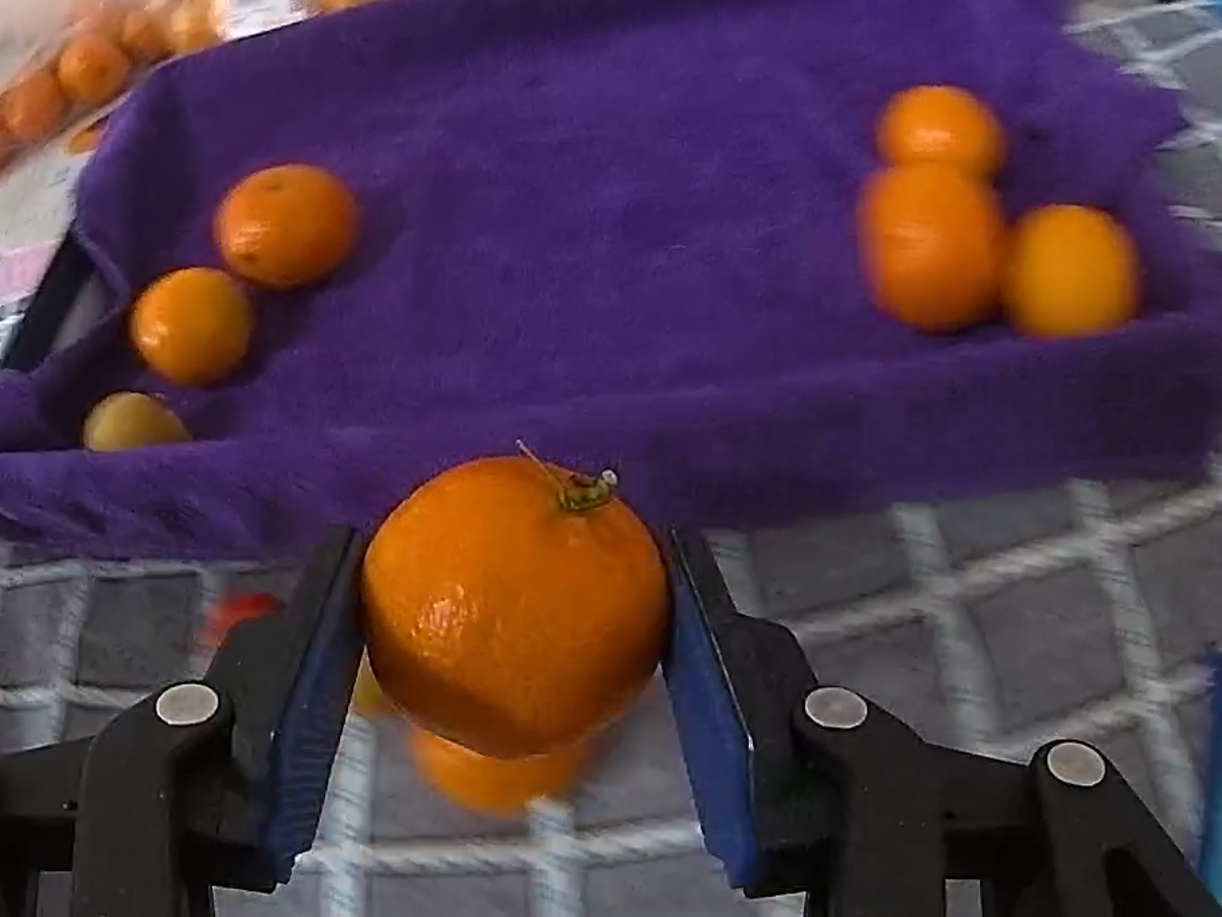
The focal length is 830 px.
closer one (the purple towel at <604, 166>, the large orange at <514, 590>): large orange
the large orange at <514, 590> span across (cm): 3.7
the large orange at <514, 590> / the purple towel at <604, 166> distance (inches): 7.3
